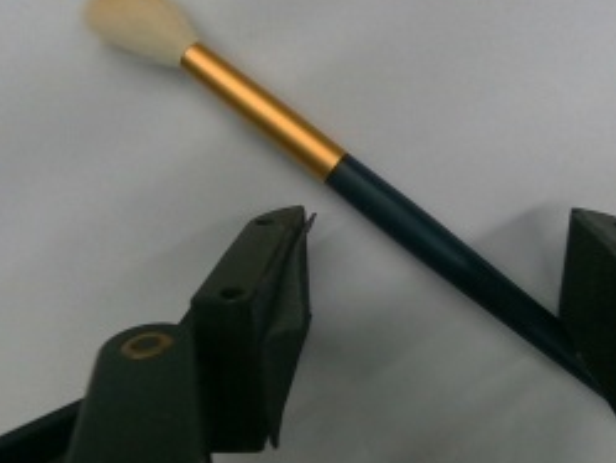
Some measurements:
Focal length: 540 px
Prompt: Depth to the spot at pixel <599, 16>, please.
A: 69 millimetres
B: 146 millimetres
C: 211 millimetres
D: 100 millimetres
Response: D: 100 millimetres

Prompt: Work out how far the brush at <263, 117> is from the camera's viewpoint.
A: 105 millimetres
B: 71 millimetres
Response: A: 105 millimetres

Prompt: The spot at pixel <325, 412> — depth?
A: 364 millimetres
B: 197 millimetres
C: 106 millimetres
Response: C: 106 millimetres

Prompt: What distance is the spot at pixel <414, 211> from the camera at?
A: 275 millimetres
B: 102 millimetres
C: 167 millimetres
D: 451 millimetres
Response: B: 102 millimetres

Prompt: how far away is the spot at pixel <491, 43> from the camera in this shot
A: 170 millimetres
B: 103 millimetres
Response: B: 103 millimetres

Prompt: Compute the depth of the spot at pixel <87, 100> in camera coordinates.
A: 113 millimetres
B: 61 millimetres
Response: A: 113 millimetres

Prompt: How far back from the lens is the spot at pixel <357, 167>?
A: 53 millimetres
B: 27 millimetres
C: 201 millimetres
D: 103 millimetres
Response: D: 103 millimetres

Prompt: distance from camera to the spot at pixel <236, 122>?
A: 109 millimetres
B: 223 millimetres
Response: A: 109 millimetres

